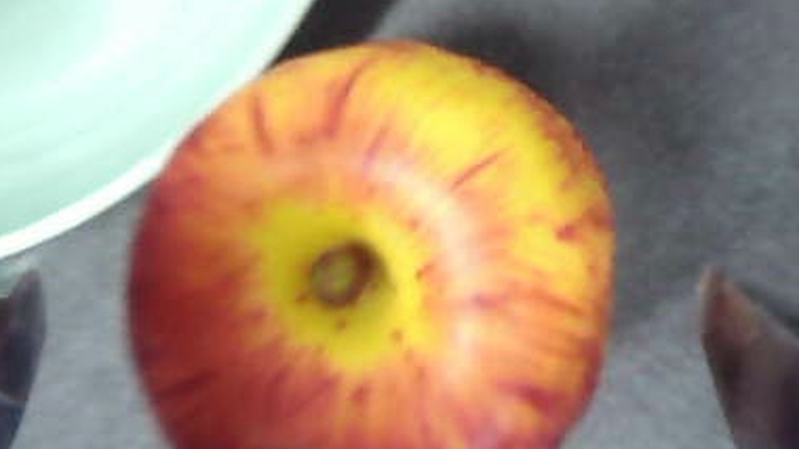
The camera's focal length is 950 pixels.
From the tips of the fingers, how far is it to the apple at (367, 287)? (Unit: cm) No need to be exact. 1 cm.
